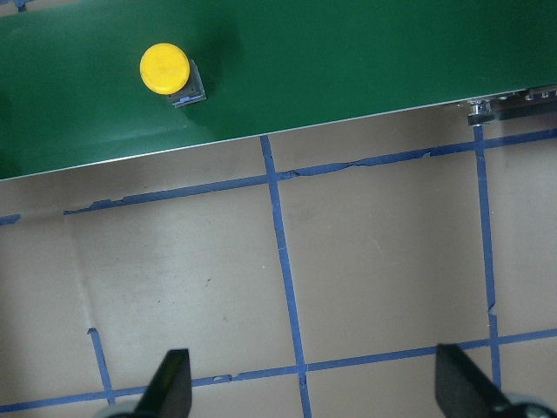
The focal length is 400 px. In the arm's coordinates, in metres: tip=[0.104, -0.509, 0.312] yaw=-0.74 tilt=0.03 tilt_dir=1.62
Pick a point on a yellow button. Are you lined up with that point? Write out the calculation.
Yellow button: pixel (165, 64)
Spot straight below the gripper: (297, 233)
Error right in the picture: about -0.107 m
Error up in the picture: about 0.163 m
Picture right, in the arm's axes = (cos(yaw), sin(yaw)) = (cos(-0.74), sin(-0.74)) = (0.738, -0.674)
Picture up, in the arm's axes = (-sin(yaw), cos(yaw)) = (0.674, 0.738)
Move = error right * picture right + error up * picture up = -0.107 * (0.738, -0.674) + 0.163 * (0.674, 0.738) = (0.031, 0.192) m
New position = tip + move = (0.104, -0.509) + (0.031, 0.192) = (0.135, -0.317) m
Length of the move = sqrt(0.031^2 + 0.192^2) = 0.194 m
Lined up (within 0.02 m)? 0.194 >= 0.02, so no
